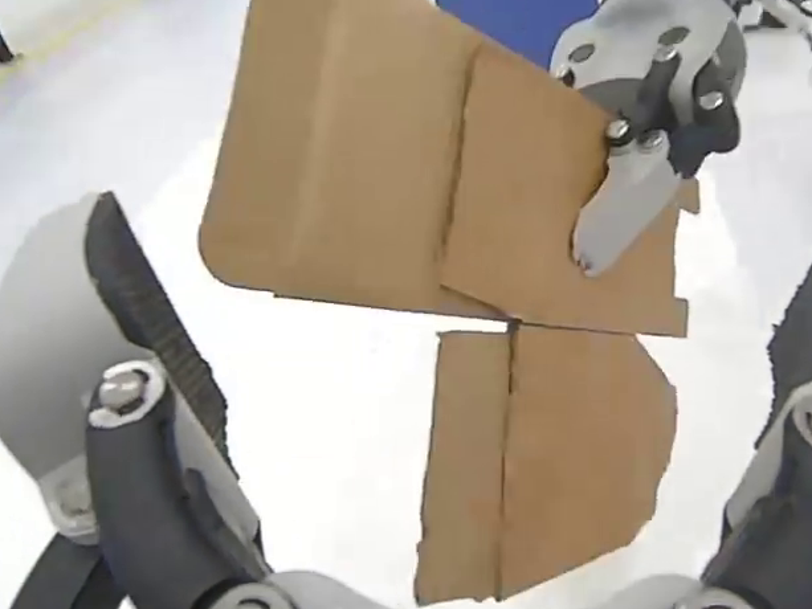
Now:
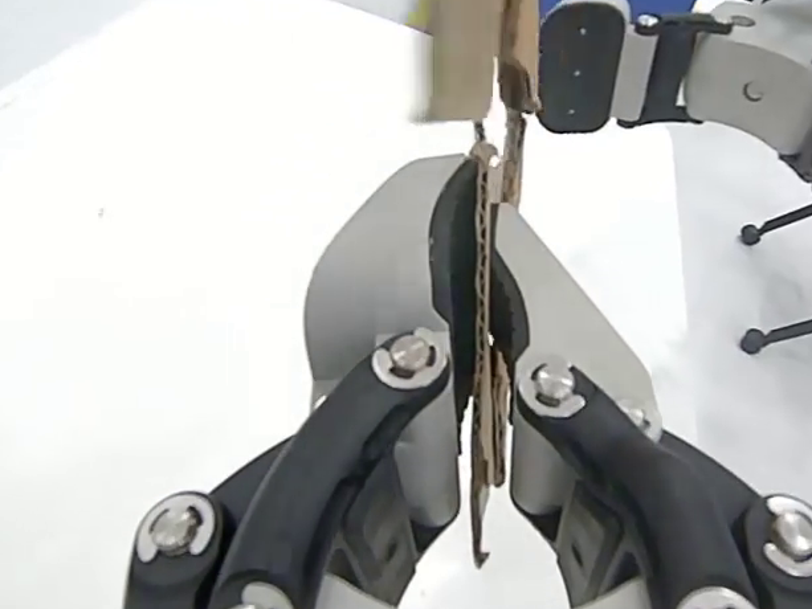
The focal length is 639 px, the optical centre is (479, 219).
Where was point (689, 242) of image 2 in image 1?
[782, 190]
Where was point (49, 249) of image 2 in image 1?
hidden
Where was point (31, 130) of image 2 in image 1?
hidden
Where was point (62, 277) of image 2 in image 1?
hidden
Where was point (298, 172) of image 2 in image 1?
hidden
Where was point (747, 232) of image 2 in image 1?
out of view
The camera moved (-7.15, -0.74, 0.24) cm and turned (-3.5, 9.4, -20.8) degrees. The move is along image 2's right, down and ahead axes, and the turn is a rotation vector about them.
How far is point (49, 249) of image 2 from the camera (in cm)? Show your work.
Same point in image 1: hidden, so can't triangulate
Estimated depth ≈ 40.6 cm
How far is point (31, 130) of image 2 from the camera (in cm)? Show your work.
Same point in image 1: hidden, so can't triangulate
Estimated depth ≈ 47.8 cm
